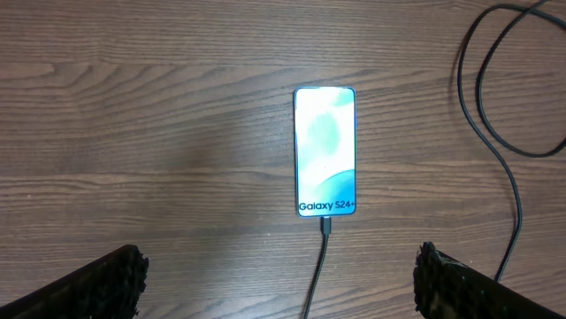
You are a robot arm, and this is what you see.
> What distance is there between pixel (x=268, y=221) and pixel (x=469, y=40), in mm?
352
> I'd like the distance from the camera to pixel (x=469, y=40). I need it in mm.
375
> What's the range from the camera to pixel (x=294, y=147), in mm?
349
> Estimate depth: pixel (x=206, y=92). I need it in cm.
33.7
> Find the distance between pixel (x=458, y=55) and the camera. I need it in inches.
14.8
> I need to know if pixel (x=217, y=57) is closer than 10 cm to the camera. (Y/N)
N
